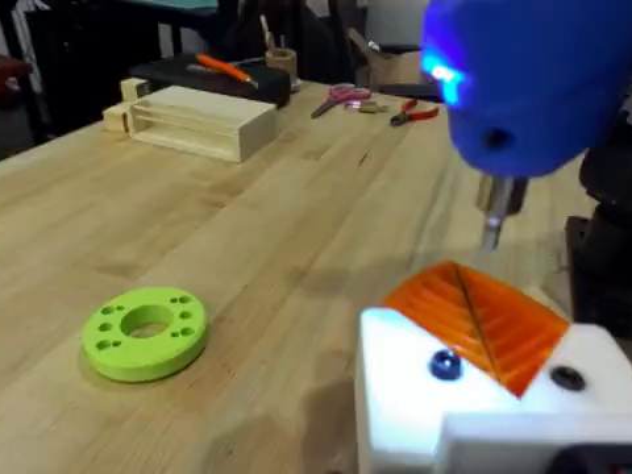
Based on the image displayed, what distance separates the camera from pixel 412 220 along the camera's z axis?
0.556 metres

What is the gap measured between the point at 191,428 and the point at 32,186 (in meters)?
0.415

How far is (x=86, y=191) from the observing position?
583 mm

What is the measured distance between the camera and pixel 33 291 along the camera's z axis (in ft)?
1.401

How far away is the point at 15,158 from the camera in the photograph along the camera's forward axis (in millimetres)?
649

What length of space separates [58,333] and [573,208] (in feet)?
1.905

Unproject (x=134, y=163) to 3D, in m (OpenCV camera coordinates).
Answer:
(-0.240, -0.097, 0.651)

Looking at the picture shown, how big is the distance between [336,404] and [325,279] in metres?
0.143

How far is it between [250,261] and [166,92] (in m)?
0.393

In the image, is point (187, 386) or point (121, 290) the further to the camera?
point (121, 290)

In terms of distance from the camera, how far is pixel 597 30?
86 mm

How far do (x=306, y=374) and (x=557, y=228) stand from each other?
1.213ft

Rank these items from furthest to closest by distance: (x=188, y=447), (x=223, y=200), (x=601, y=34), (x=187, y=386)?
(x=223, y=200), (x=187, y=386), (x=188, y=447), (x=601, y=34)

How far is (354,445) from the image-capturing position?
0.309 m

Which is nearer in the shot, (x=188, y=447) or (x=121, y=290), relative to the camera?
(x=188, y=447)

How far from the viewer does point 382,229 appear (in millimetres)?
536

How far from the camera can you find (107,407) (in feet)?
1.077

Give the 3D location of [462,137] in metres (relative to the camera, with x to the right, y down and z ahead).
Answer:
(0.034, -0.023, 0.109)

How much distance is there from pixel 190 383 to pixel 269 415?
2.52 inches

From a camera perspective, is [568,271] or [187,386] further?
[568,271]

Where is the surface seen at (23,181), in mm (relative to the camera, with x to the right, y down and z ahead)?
(-354, -68, 599)

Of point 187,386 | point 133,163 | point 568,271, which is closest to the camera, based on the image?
point 187,386

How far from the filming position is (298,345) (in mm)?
382
